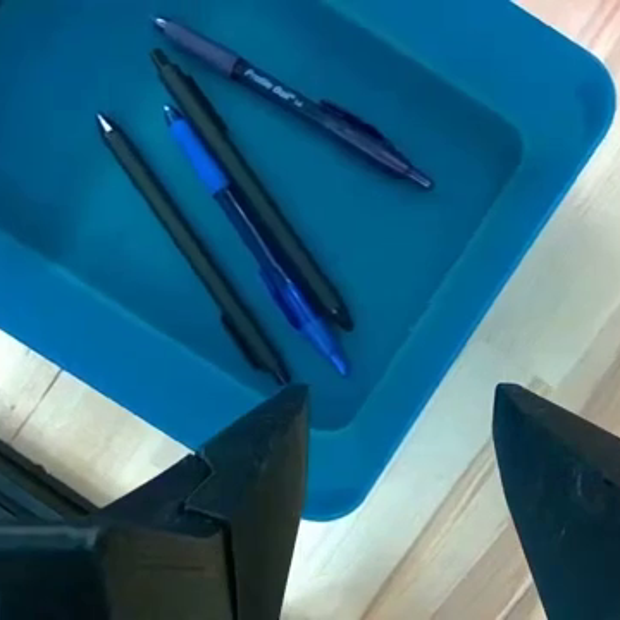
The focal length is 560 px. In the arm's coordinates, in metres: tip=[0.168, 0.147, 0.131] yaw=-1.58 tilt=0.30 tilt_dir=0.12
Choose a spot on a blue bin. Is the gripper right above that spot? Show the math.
Blue bin: pixel (565, 104)
Spot straight below the gripper: (396, 340)
Error right in the image ≈ 0.062 m
Error up in the image ≈ 0.094 m
Image right, in the arm's axes = (cos(yaw), sin(yaw)) = (cos(-1.58), sin(-1.58)) = (-0.009, -1.000)
Image up, in the arm's axes = (-sin(yaw), cos(yaw)) = (1.000, -0.009)
Move = error right × image right + error up × image up = 0.062 × (-0.009, -1.000) + 0.094 × (1.000, -0.009) = (0.093, -0.063) m
Goal = tip + move = (0.168, 0.147) + (0.093, -0.063) = (0.261, 0.084) m
Distance to move = √(0.093² + (-0.063)²) = 0.112 m
Lined up (within 0.02 m)? 0.112 ≥ 0.02, so no
